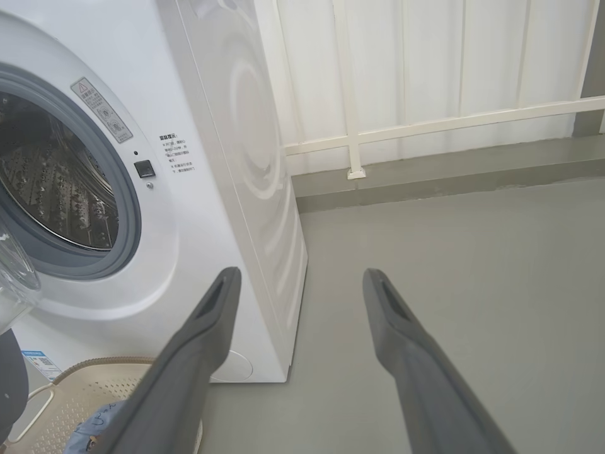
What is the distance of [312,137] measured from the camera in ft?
4.332

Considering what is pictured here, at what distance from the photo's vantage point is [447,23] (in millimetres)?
1089

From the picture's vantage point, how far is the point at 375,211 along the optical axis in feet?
3.915

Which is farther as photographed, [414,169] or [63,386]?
[414,169]

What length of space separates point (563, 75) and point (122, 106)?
1.415 metres

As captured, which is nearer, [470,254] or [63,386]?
[63,386]

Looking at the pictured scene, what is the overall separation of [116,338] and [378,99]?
1.157m

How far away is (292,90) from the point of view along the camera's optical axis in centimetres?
123.9

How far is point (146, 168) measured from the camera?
407mm

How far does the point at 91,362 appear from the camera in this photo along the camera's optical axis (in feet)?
1.848

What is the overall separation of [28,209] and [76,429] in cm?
41.4

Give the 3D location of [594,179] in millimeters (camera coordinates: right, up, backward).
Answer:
(1002, 164, -1079)

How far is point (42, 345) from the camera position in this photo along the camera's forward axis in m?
0.609

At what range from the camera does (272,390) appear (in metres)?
0.596

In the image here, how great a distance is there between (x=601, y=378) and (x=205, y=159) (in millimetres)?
721

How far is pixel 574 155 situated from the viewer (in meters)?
1.123

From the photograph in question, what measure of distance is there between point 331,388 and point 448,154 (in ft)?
3.709

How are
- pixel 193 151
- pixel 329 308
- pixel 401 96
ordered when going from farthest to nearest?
1. pixel 401 96
2. pixel 329 308
3. pixel 193 151

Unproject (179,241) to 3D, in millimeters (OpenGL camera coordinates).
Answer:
(-174, -21, -434)

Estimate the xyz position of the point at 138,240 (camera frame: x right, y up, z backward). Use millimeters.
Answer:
(-254, -21, -471)

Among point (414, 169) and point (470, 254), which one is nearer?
point (470, 254)

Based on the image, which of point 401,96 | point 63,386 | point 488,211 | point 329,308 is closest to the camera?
point 63,386
